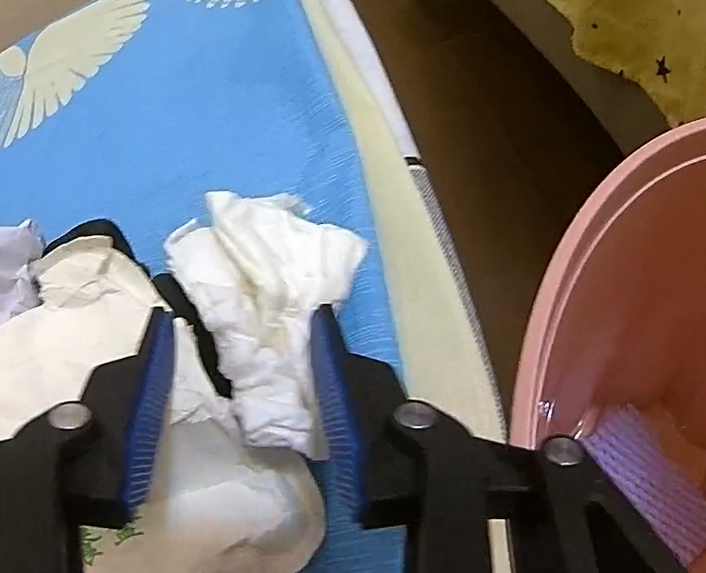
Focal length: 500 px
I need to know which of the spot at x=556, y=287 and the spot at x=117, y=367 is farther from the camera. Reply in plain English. The spot at x=556, y=287 is the farther one.
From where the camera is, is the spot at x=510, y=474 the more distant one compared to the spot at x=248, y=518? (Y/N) N
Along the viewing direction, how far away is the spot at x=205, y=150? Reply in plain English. Looks like 22.6 cm.
